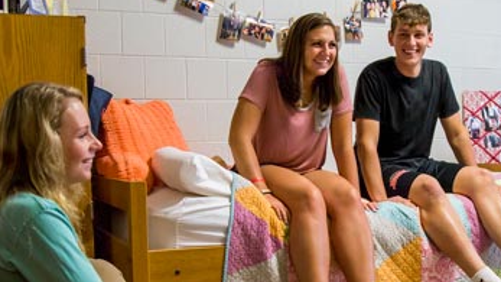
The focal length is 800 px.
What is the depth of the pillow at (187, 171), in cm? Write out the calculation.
Edge pixels: (151, 163), (232, 181)
Real size ≈ 25.4 cm
Size in the image = √((232 − 151)² + (181 − 163)²) = 83 px
Depth = focal length × real size ÷ size in the image = 800 × 25.4 ÷ 83 = 244.8 cm
